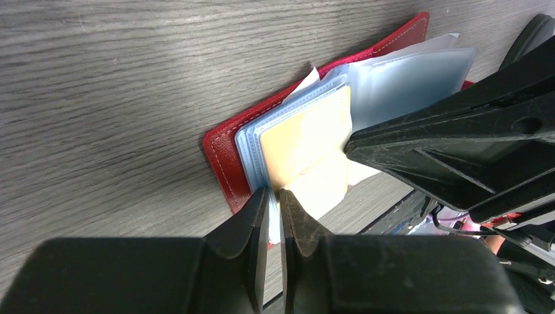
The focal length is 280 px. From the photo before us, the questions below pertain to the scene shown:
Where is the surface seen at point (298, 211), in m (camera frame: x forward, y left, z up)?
(0.106, -0.008, -0.020)

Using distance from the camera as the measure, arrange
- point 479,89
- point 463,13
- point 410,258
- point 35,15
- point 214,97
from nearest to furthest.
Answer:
point 410,258 < point 35,15 < point 214,97 < point 479,89 < point 463,13

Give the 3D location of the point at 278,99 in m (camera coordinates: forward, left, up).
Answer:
(0.130, 0.000, 0.027)

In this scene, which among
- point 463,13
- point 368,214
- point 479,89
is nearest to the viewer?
point 479,89

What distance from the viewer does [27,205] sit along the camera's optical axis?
87 millimetres

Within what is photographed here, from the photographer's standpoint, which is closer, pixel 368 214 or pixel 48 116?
pixel 48 116

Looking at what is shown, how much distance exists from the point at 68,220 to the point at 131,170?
0.086ft

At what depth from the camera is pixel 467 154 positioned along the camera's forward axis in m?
0.147

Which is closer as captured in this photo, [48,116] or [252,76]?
[48,116]

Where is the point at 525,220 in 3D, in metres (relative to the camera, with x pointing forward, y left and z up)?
(0.148, -0.131, -0.033)

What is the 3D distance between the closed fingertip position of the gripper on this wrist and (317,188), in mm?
35

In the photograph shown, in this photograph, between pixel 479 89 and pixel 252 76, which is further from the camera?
pixel 479 89

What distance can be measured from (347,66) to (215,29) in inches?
2.87

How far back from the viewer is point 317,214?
18.6 cm

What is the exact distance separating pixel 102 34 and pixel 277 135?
7.5 cm

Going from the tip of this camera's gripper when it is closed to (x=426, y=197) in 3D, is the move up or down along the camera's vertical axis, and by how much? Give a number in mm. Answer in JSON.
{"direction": "down", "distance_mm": 40}

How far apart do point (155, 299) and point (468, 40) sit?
30.2cm

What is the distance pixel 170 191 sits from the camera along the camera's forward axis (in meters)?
0.119

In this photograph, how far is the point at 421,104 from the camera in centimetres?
17.3

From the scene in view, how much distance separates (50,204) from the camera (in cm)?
9.1

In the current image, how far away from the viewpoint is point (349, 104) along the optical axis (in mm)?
151

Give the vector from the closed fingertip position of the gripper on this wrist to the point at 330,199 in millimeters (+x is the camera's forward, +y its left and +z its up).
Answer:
(38, -39, -9)

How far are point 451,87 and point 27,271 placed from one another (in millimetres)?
203

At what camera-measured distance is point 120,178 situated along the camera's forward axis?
0.102 metres

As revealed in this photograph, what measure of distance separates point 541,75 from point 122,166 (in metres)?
0.178

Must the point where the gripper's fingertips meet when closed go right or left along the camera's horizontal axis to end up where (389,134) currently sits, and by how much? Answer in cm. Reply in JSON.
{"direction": "right", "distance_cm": 6.3}

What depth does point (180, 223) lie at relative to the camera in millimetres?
131
